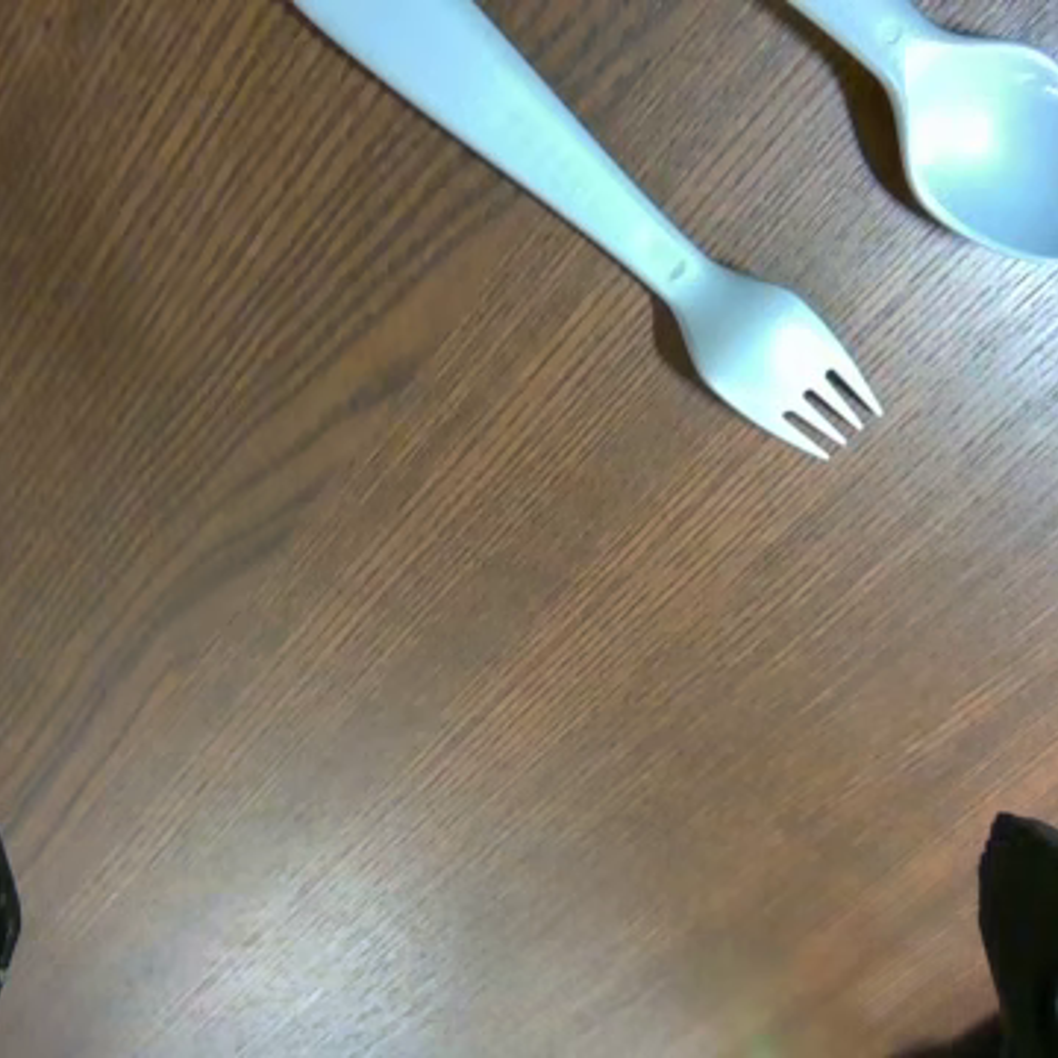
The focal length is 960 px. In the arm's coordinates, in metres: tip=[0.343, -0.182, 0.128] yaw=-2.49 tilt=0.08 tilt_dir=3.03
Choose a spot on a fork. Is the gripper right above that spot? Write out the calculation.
Fork: pixel (771, 362)
Going straight down, the gripper lands at: (442, 400)
Error right in the image ≈ 0.069 m
Error up in the image ≈ 0.011 m
Image right, in the arm's axes = (cos(yaw), sin(yaw)) = (cos(-2.49), sin(-2.49)) = (-0.795, -0.606)
Image up, in the arm's axes = (-sin(yaw), cos(yaw)) = (0.606, -0.795)
Move = error right * image right + error up * image up = 0.069 * (-0.795, -0.606) + 0.011 * (0.606, -0.795) = (-0.048, -0.051) m
Goal = tip + move = (0.343, -0.182) + (-0.048, -0.051) = (0.295, -0.233) m
Length of the move = sqrt((-0.048)^2 + (-0.051)^2) = 0.070 m
Lined up (within 0.02 m)? 0.070 >= 0.02, so no
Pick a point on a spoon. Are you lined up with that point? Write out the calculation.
Spoon: pixel (1006, 142)
Going straight down, the gripper lands at: (442, 400)
Error right in the image ≈ 0.110 m
Error up in the image ≈ 0.056 m
Image right, in the arm's axes = (cos(yaw), sin(yaw)) = (cos(-2.49), sin(-2.49)) = (-0.795, -0.606)
Image up, in the arm's axes = (-sin(yaw), cos(yaw)) = (0.606, -0.795)
Move = error right * image right + error up * image up = 0.110 * (-0.795, -0.606) + 0.056 * (0.606, -0.795) = (-0.054, -0.111) m
Goal = tip + move = (0.343, -0.182) + (-0.054, -0.111) = (0.289, -0.293) m
Length of the move = sqrt((-0.054)^2 + (-0.111)^2) = 0.123 m
Lined up (within 0.02 m)? 0.123 >= 0.02, so no
